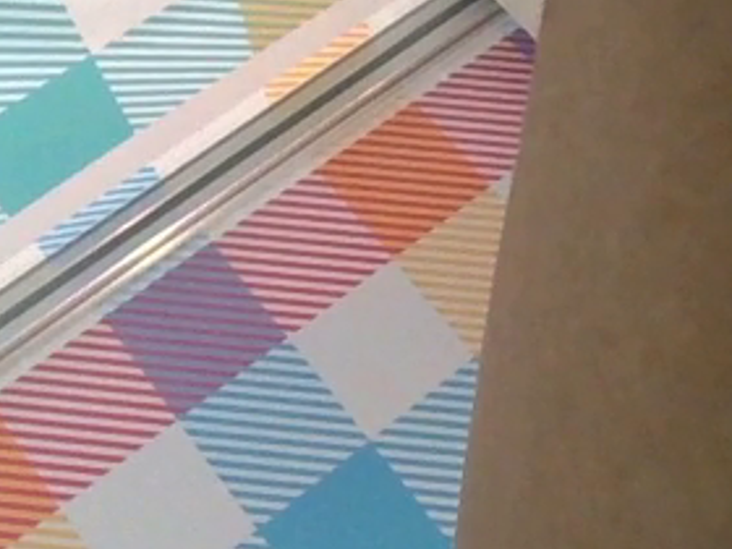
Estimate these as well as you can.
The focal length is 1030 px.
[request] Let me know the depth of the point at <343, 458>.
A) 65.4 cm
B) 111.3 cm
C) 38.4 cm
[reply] A
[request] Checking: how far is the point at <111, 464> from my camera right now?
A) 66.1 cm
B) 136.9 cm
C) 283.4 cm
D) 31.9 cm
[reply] A
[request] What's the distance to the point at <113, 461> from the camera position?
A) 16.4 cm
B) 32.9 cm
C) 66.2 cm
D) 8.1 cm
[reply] C
